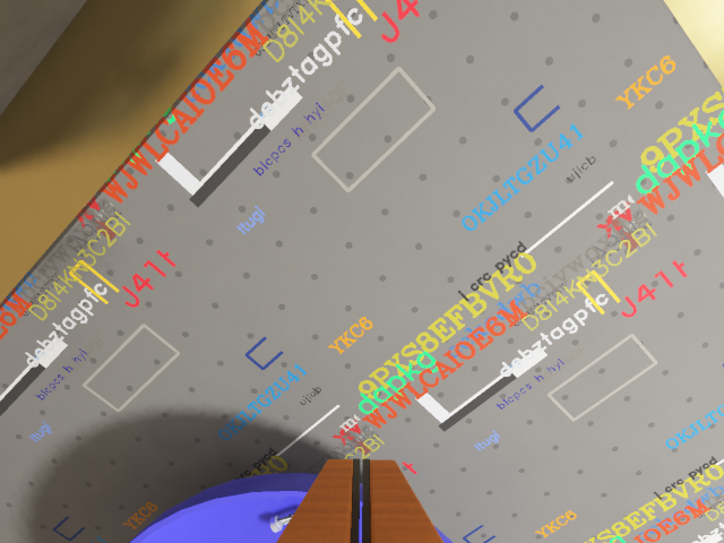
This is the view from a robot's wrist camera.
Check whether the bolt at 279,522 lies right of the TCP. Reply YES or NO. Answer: NO
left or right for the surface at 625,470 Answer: Right
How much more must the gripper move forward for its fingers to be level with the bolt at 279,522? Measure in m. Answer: ~0.09 metres
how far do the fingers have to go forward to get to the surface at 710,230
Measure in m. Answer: ~0.11 metres
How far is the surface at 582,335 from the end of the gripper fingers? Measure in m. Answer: ~0.15 metres
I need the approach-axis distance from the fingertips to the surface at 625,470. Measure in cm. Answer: ~10 centimetres
